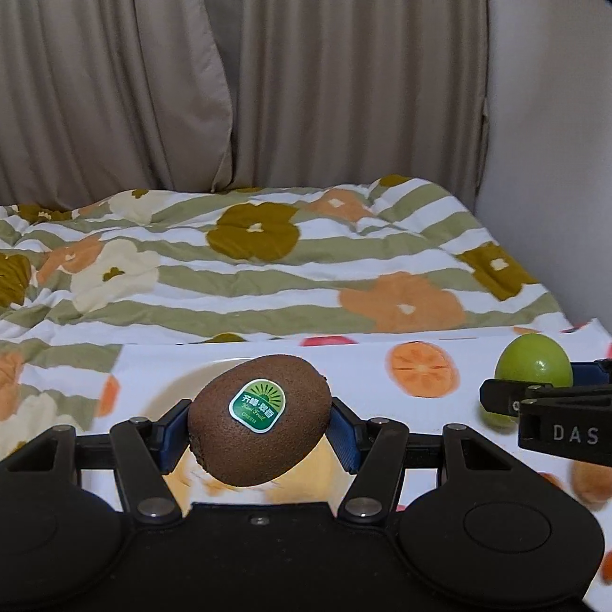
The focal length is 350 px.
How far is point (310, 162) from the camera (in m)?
1.240
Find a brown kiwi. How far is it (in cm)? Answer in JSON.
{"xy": [260, 426], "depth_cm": 11.9}
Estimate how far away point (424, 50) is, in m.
0.892
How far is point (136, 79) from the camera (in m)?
0.938
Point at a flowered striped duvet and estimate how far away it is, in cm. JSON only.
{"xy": [265, 264], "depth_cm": 86.2}
